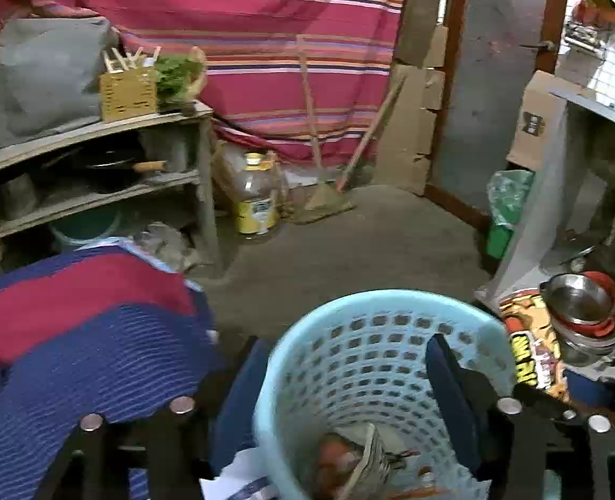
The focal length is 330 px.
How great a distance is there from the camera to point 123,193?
80.8 cm

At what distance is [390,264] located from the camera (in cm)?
120.7

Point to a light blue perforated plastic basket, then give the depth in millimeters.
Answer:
[377, 342], 320 millimeters

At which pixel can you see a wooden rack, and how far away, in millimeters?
(95,177), 778 millimeters

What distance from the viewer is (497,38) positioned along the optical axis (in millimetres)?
1053

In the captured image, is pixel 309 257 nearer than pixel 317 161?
Yes

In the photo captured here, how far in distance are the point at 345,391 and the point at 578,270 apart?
98.2cm

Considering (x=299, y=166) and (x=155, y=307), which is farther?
(x=299, y=166)

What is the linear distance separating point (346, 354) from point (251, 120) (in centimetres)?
118.1

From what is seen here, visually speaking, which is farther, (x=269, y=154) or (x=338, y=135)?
(x=338, y=135)

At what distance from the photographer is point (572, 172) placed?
29.53 inches

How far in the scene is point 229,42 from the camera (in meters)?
1.046

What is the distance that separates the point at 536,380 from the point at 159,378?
262 millimetres

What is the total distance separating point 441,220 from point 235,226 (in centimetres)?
97.3

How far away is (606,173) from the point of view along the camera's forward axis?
0.538 metres

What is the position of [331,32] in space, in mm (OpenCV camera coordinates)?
(80, -962, 1221)

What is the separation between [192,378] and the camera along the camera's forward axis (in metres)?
0.224

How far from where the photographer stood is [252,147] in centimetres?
131.9

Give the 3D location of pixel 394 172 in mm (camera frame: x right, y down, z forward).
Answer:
(471, -431, 1728)
